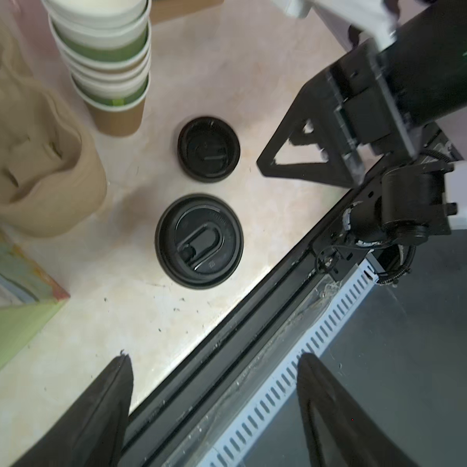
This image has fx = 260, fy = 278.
Question: The black lid at (198, 229) width? Don't use digits.
Answer: Nine centimetres

